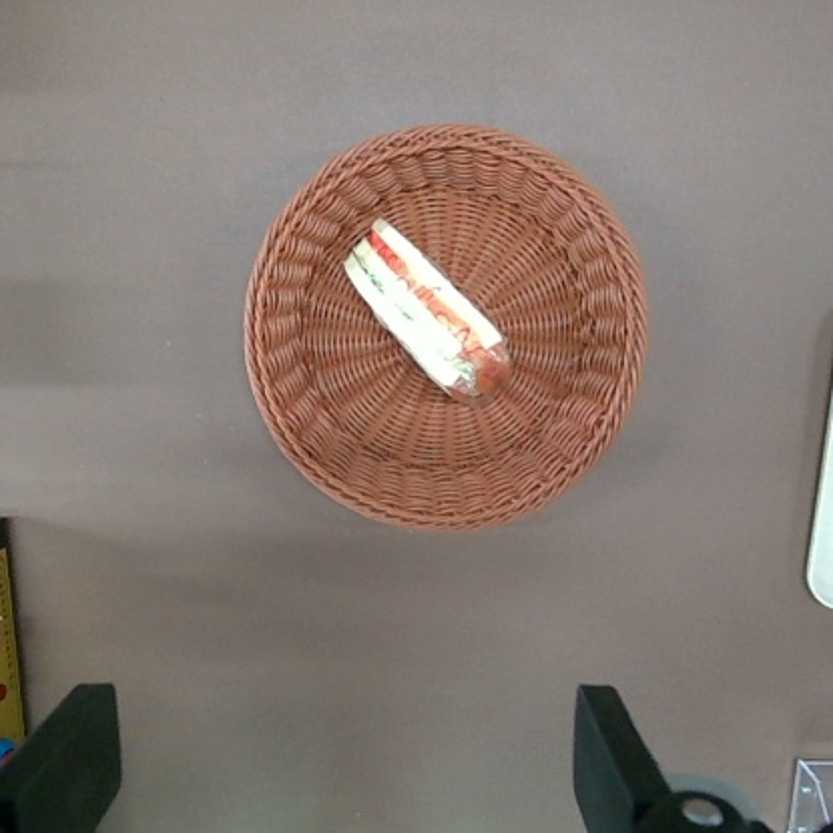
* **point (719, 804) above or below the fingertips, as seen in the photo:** below
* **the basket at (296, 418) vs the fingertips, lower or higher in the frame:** higher
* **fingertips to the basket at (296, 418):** 0.444 metres
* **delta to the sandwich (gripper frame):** 0.025 metres to the right, 0.082 metres up and 0.370 metres forward
